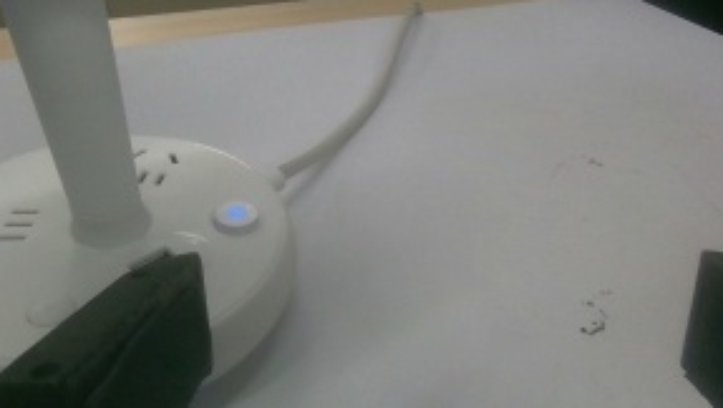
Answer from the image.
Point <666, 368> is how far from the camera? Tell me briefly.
19.1 cm from the camera.
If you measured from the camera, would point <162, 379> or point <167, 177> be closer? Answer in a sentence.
Point <162, 379> is closest.
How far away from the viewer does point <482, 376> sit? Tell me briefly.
Looks like 18.2 cm.
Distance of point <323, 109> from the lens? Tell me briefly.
Maybe 31.6 cm.
